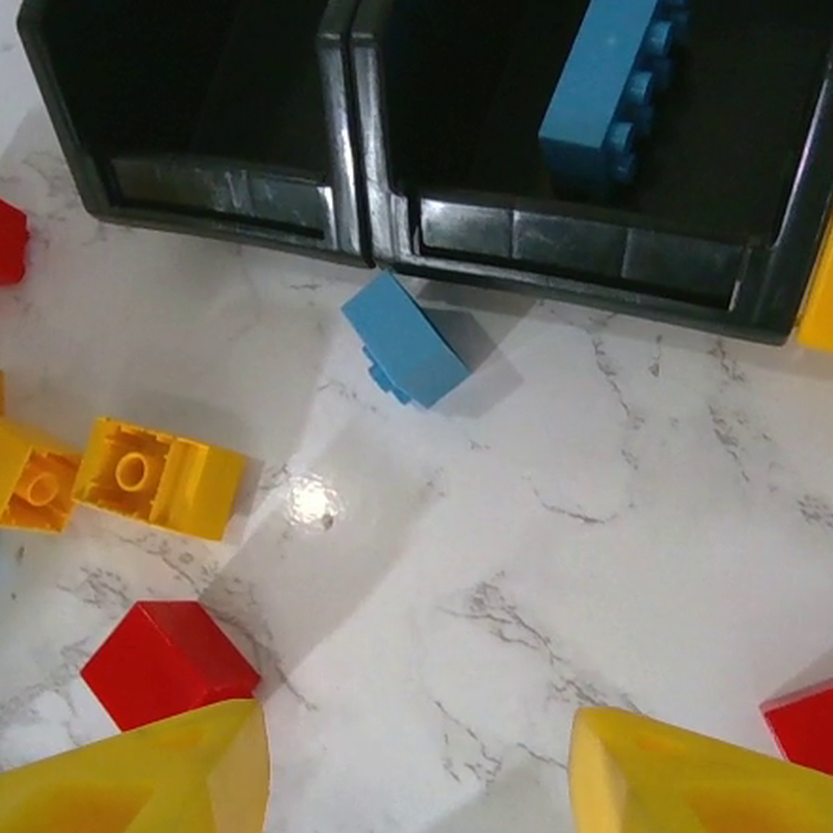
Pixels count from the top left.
Does the right side of the frame lie nearer to the blue brick located at (614, 82) than the left side does? yes
If I draw an arrow from the gripper to the blue brick located at (614, 82), does it point left or right? right
